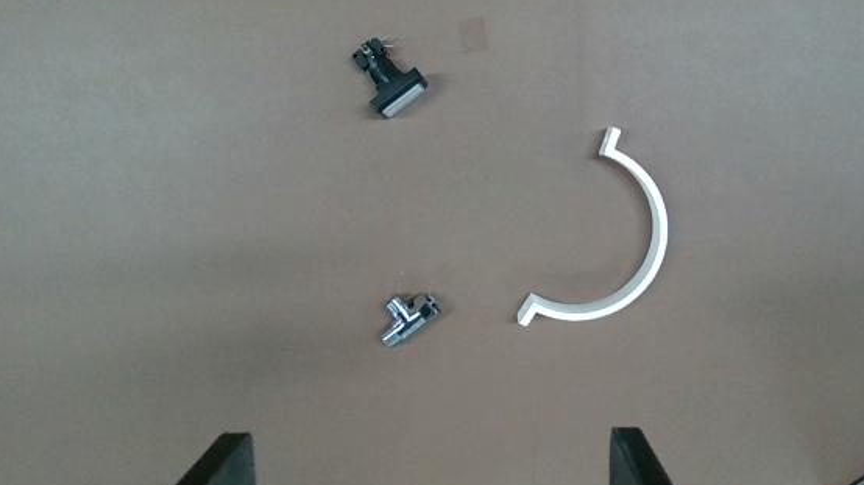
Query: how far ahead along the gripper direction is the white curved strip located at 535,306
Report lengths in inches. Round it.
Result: 15 in
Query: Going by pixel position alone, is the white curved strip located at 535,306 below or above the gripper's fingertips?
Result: Above
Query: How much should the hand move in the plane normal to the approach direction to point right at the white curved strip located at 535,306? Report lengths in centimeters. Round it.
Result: Right: 7 cm; down: 5 cm
